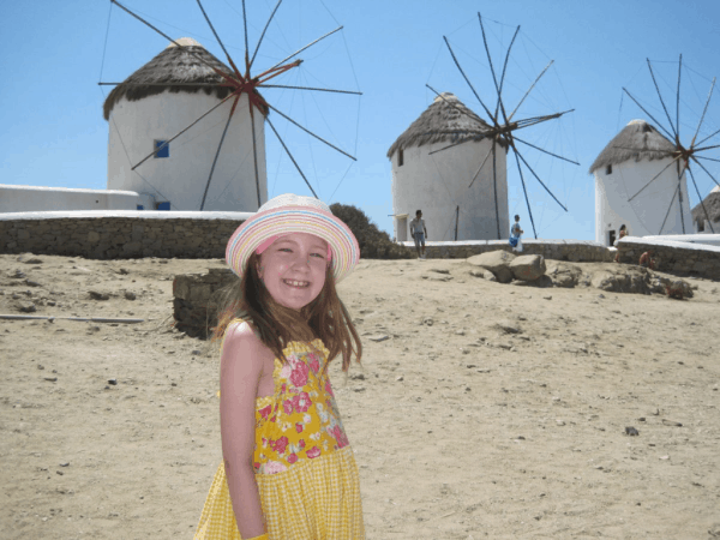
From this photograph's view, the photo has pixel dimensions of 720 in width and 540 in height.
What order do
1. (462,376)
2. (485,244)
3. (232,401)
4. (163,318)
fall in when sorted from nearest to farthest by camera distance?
(232,401)
(462,376)
(163,318)
(485,244)

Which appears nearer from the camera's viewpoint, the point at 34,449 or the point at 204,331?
the point at 34,449

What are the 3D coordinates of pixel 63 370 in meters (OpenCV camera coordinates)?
(-2.64, 0.89, 5.58)

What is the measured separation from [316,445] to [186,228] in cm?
1194

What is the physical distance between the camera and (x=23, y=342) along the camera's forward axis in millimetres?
6137

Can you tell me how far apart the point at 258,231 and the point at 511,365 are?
5.28 m

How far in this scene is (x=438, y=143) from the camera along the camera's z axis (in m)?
20.1

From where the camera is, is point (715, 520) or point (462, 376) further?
point (462, 376)

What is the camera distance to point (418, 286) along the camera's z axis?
986cm

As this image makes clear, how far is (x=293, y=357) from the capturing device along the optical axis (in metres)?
1.60

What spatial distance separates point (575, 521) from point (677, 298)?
914cm

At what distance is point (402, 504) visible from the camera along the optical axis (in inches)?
138

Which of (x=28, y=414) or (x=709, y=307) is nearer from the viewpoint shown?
(x=28, y=414)

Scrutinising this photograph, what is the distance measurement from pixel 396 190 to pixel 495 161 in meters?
4.01

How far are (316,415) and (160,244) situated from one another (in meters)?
11.8

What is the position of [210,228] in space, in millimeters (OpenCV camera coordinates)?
(-3108, -861, 13039)

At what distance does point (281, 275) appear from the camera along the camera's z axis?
5.44ft

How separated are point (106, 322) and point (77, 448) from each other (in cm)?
332

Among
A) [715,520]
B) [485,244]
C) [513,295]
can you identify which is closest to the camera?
[715,520]

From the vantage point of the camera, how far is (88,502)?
340cm

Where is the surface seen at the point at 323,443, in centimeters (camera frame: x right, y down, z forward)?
(-9, 43, 157)

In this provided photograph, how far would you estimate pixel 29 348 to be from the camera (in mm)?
6008

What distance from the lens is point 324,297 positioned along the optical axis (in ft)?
6.00
